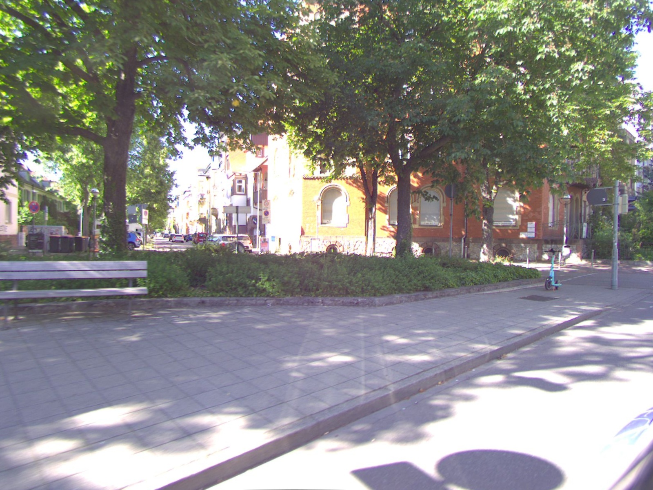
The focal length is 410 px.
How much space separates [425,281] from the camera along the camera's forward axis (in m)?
9.49

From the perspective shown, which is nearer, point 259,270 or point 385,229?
point 259,270

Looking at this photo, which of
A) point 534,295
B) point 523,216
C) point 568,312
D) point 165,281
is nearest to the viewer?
point 165,281

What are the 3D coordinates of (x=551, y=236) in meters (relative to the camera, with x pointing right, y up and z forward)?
(13.92, 0.54, 26.37)

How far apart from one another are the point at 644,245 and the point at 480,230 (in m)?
9.75

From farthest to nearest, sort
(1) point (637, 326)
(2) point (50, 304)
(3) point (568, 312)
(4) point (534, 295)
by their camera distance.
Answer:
(4) point (534, 295)
(3) point (568, 312)
(1) point (637, 326)
(2) point (50, 304)

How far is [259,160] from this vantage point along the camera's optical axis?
1922 inches

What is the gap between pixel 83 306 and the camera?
6.24 m

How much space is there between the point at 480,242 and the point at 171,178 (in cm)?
2875

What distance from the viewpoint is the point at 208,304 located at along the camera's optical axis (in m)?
7.08

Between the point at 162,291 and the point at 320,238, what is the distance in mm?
20507

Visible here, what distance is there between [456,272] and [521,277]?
11.0 feet

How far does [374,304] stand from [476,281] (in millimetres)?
4657

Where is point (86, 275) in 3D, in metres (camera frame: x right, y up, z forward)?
(-3.62, -0.44, 5.85)

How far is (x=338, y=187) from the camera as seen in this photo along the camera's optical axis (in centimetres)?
2755

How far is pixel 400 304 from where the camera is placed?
800cm

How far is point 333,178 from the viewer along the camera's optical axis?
2740 cm

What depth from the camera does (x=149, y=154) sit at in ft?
123

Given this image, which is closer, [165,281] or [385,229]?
[165,281]

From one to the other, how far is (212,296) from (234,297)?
0.40 m

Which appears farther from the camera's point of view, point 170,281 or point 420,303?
point 420,303

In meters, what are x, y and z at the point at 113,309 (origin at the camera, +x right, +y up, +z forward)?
(-3.43, -1.00, 6.28)

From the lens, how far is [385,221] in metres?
27.8
